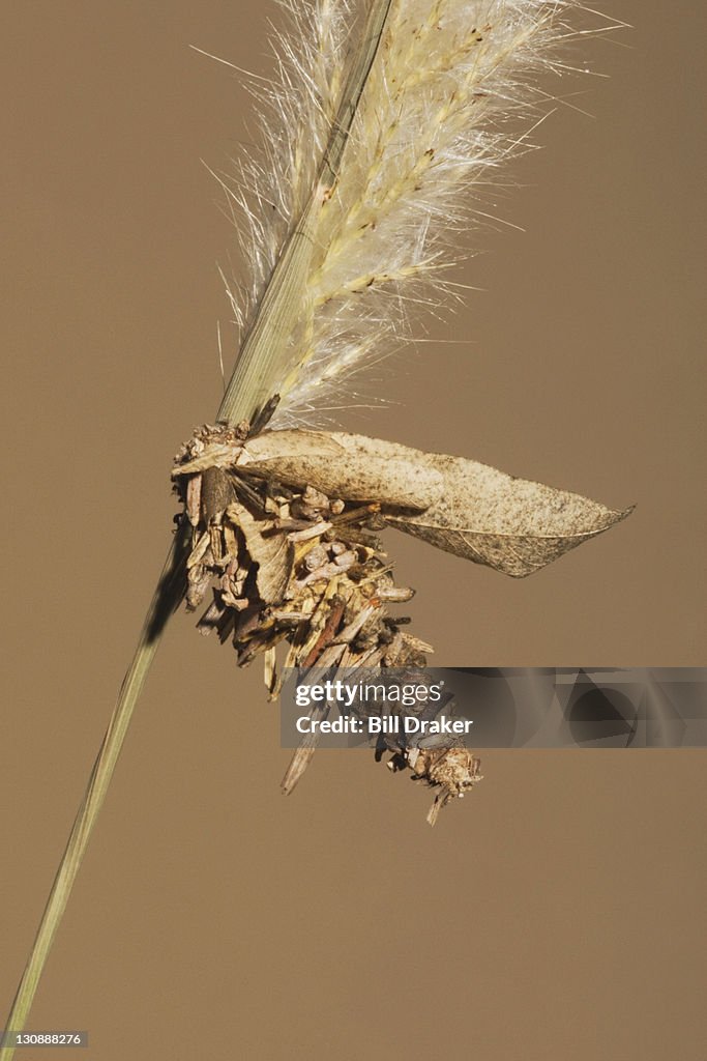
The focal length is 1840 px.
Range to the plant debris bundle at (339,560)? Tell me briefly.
6.1in or so.
